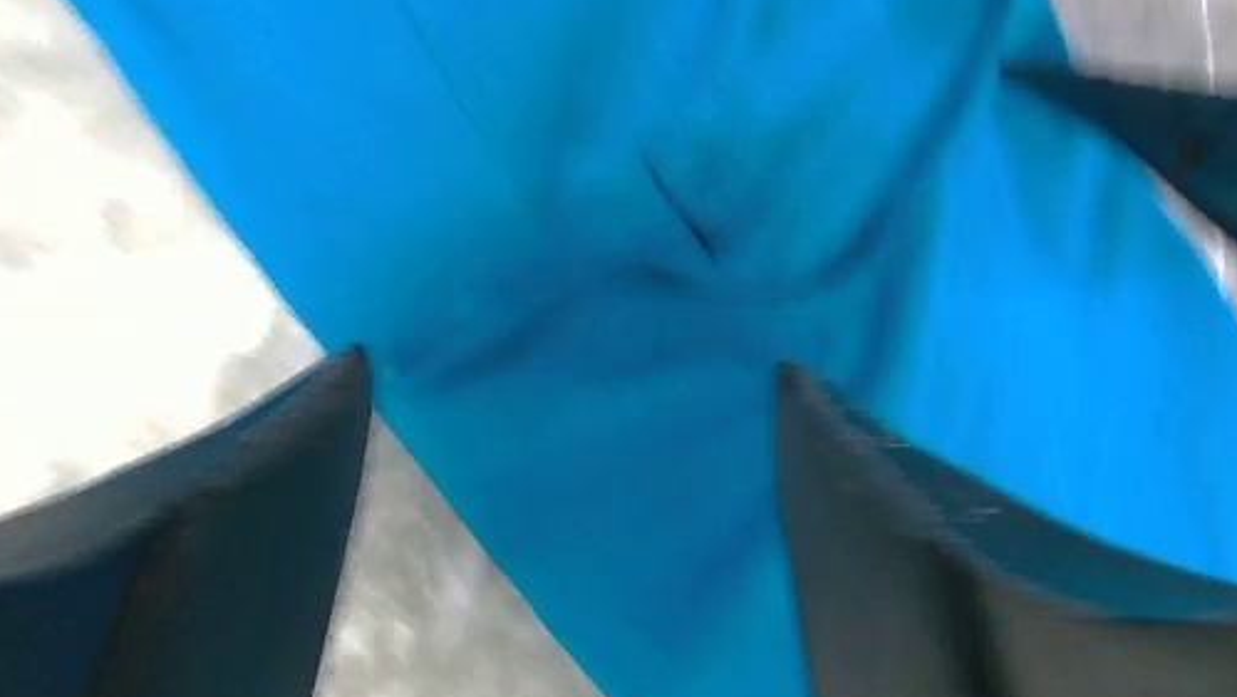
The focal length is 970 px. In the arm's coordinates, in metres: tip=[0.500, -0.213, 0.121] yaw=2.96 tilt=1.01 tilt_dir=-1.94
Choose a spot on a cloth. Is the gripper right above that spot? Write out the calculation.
Cloth: at (566, 21)
Where the gripper would land: (474, 372)
Error right in the picture ≈ 0.021 m
Error up in the picture ≈ 0.090 m
Picture right, in the arm's axes = (cos(yaw), sin(yaw)) = (cos(2.96), sin(2.96)) = (-0.984, 0.181)
Picture up, in the arm's axes = (-sin(yaw), cos(yaw)) = (-0.181, -0.984)
Move = error right · picture right + error up · picture up = 0.021 · (-0.984, 0.181) + 0.090 · (-0.181, -0.984) = (-0.037, -0.085) m
Goal = tip + move = (0.500, -0.213) + (-0.037, -0.085) = (0.463, -0.298) m
Distance to move = √((-0.037)² + (-0.085)²) = 0.093 m
Lined up (within 0.02 m)? 0.093 ≥ 0.02, so no
